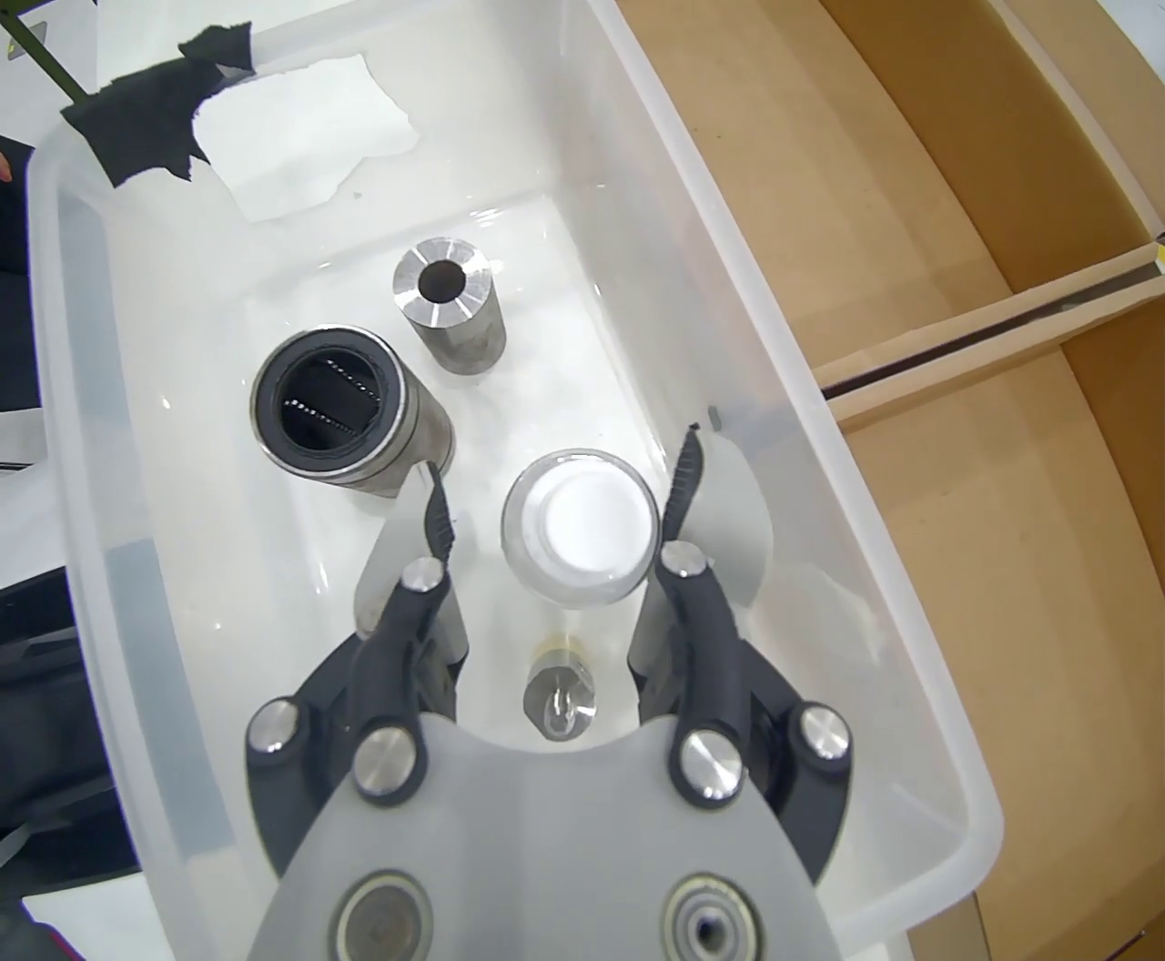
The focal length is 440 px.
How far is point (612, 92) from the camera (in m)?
0.137
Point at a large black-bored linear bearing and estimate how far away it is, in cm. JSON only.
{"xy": [339, 409], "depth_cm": 17.2}
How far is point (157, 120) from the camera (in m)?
0.132
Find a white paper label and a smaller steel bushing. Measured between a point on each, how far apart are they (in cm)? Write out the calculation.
White paper label: pixel (298, 156), depth ≈ 16.4 cm
Smaller steel bushing: pixel (450, 298), depth ≈ 16.8 cm
Offset across the image ≈ 8.2 cm
Depth offset = 16.8 - 16.4 = 0.4 cm
Distance = √(offset across the image² + depth offset²) = √(8.2² + 0.4²) = 8.2 cm
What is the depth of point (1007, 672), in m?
0.183
